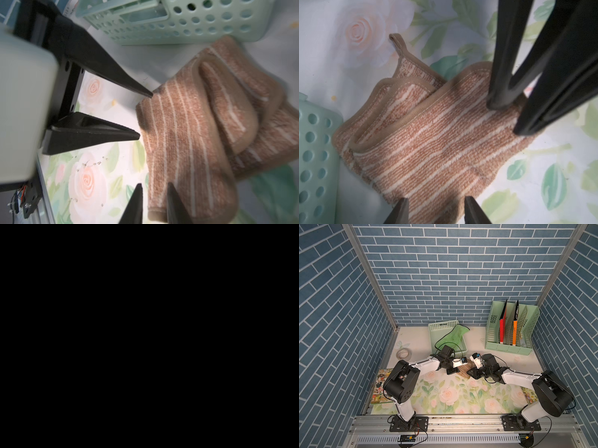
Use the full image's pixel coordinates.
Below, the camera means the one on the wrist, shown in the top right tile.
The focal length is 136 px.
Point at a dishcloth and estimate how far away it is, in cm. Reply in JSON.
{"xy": [435, 152], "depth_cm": 12.1}
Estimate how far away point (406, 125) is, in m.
0.121
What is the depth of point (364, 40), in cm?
16.8
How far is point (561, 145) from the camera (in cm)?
12.3
